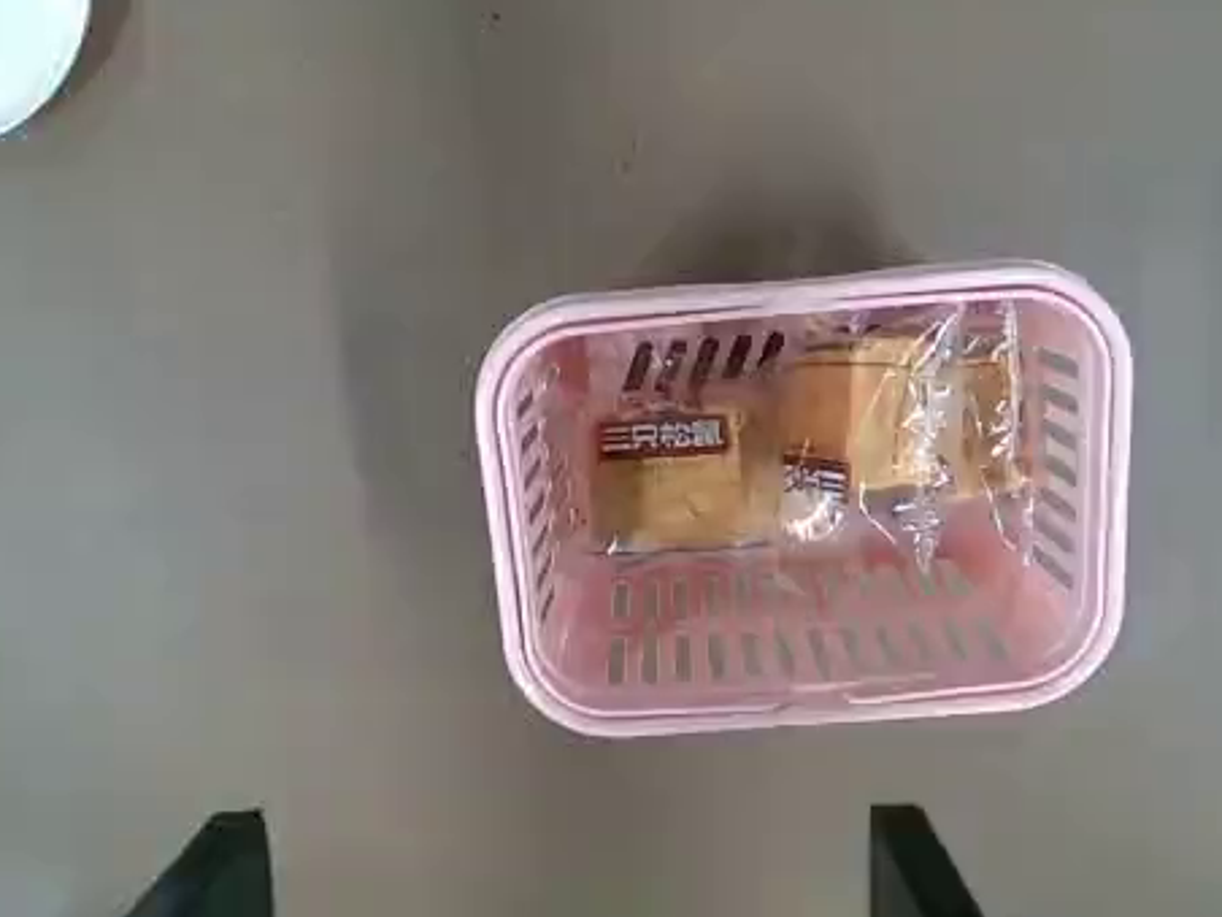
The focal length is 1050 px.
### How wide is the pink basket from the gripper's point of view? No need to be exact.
11 in.

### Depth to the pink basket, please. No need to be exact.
21 in.

